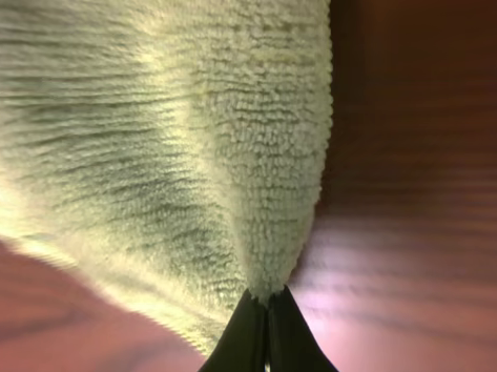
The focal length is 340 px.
For a straight-on approach to the green cloth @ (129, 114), what lateral and vertical repositioning does the gripper need first, in millimeters?

left: 48 mm, then up: 44 mm

Along the approach axis only, how far from the fingertips to the green cloth, in millimeters?

about 51 mm

